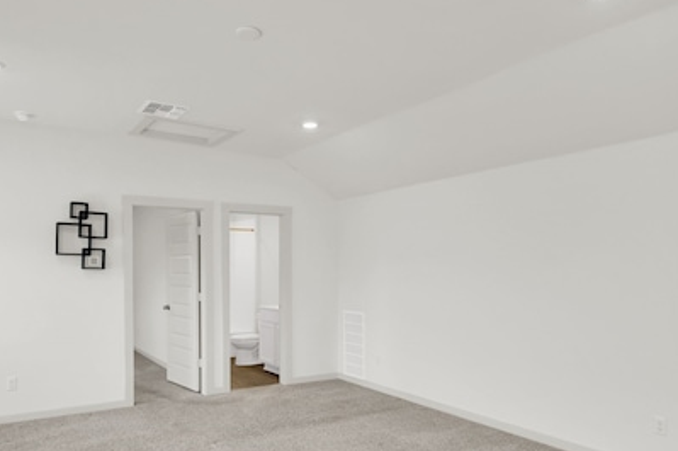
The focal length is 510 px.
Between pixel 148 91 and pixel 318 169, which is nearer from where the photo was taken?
pixel 148 91

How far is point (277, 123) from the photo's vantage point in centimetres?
451

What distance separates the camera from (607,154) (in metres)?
3.93

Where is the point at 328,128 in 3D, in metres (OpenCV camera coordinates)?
(-0.11, -0.87, 4.74)

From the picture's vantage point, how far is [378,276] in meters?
5.76

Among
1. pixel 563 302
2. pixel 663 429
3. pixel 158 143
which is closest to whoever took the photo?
pixel 663 429

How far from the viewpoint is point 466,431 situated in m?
4.31

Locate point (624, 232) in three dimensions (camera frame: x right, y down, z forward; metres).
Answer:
(1.95, 0.07, 3.81)

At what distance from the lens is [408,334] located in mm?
5366

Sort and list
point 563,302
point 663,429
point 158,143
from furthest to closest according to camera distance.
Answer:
1. point 158,143
2. point 563,302
3. point 663,429

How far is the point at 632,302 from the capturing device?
3721mm

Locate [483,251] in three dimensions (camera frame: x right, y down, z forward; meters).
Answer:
(1.27, 0.24, 4.74)

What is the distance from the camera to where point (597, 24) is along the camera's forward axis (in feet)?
9.49

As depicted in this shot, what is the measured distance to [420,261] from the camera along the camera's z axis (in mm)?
5307

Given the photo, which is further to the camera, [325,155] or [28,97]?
[325,155]

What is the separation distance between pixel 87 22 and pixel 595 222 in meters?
3.59

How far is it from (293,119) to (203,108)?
0.79 meters

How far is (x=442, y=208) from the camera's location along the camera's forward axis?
5.14m

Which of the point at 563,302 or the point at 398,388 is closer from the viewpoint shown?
the point at 563,302

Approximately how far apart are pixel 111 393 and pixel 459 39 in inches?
163

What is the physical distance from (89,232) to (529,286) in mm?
3894

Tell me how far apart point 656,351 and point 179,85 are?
3677mm

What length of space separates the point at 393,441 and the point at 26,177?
3869 mm
